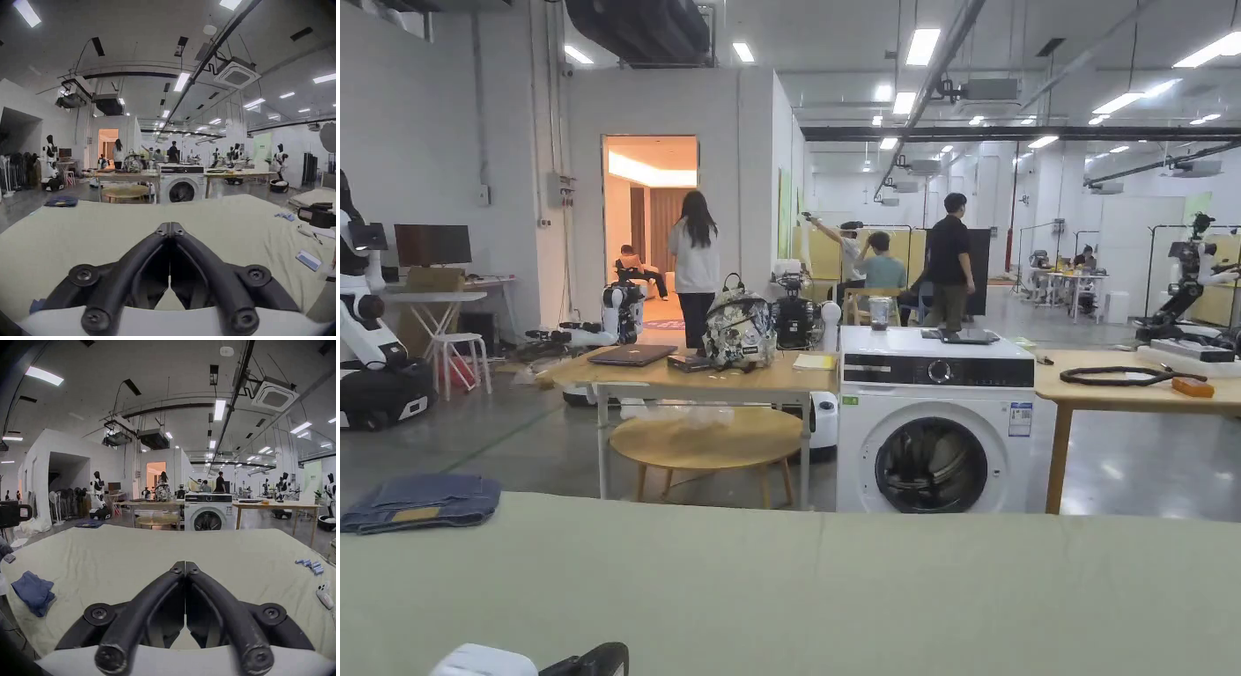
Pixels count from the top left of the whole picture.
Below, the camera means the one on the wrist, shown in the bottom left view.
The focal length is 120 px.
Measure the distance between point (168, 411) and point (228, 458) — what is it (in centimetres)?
510.7

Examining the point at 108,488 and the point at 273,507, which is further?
the point at 108,488

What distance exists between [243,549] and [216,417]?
4379mm

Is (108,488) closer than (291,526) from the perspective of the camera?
No

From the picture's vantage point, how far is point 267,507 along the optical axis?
121.7 centimetres

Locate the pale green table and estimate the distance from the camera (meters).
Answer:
[156,551], 0.696 meters

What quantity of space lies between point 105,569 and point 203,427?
895.9 centimetres

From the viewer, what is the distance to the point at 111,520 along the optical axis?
3728 millimetres

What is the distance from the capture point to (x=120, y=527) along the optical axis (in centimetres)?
115.2

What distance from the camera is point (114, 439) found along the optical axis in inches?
197.04

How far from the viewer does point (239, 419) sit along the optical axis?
527.9 centimetres

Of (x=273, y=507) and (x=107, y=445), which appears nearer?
(x=273, y=507)

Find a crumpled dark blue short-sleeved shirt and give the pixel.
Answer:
(34, 592)

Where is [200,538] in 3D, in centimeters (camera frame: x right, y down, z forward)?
(22.8, 22.3, 85.0)

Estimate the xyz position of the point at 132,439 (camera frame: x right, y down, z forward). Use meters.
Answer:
(-1.936, -3.575, 5.833)

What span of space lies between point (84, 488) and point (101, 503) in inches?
45.44

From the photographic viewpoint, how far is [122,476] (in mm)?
6243

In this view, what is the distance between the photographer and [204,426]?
6.885 meters

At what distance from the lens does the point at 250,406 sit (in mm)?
3759
